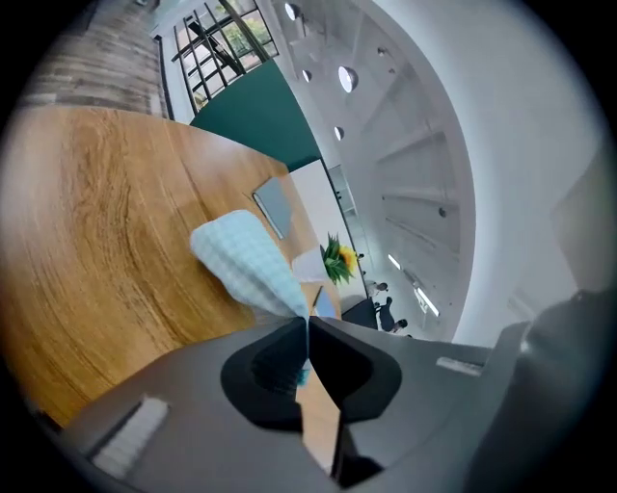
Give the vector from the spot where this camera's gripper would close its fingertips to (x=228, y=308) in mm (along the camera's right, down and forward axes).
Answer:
(-114, 36, 63)

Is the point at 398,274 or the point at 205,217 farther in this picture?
the point at 398,274

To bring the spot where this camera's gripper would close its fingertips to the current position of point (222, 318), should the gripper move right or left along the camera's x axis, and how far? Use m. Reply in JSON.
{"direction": "left", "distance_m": 0.116}

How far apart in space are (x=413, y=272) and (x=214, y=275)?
18.138 feet

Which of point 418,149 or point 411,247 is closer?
point 418,149

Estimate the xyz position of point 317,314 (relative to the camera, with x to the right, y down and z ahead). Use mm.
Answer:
(39, 252, 478)

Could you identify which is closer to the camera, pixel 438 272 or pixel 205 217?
pixel 205 217

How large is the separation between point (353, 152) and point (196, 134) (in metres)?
5.443

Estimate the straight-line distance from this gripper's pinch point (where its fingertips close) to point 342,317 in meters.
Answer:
1.087

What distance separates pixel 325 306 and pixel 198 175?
2.007 feet

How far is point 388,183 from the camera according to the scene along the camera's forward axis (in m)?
3.857

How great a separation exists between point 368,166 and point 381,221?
2116 mm

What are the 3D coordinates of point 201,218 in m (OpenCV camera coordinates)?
(-0.147, -0.035, 0.178)

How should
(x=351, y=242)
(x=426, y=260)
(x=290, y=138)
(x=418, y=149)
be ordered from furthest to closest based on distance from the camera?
(x=426, y=260)
(x=418, y=149)
(x=351, y=242)
(x=290, y=138)

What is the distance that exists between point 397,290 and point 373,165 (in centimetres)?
453.8

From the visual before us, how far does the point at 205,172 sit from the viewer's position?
202 mm

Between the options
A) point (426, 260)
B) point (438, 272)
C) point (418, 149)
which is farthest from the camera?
point (426, 260)

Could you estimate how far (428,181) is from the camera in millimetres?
2323

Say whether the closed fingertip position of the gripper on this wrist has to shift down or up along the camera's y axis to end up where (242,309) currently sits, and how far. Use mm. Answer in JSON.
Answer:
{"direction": "down", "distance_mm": 47}

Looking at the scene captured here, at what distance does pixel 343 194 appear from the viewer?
5.650m

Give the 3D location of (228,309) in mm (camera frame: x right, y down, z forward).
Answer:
(-105, 91, 174)

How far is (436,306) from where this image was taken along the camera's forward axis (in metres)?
3.035

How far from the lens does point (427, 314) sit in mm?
3383

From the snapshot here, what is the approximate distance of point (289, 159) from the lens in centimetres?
78.9

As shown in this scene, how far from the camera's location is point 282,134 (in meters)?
0.716

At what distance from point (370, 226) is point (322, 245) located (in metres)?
5.115

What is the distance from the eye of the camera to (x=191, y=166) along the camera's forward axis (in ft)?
0.570
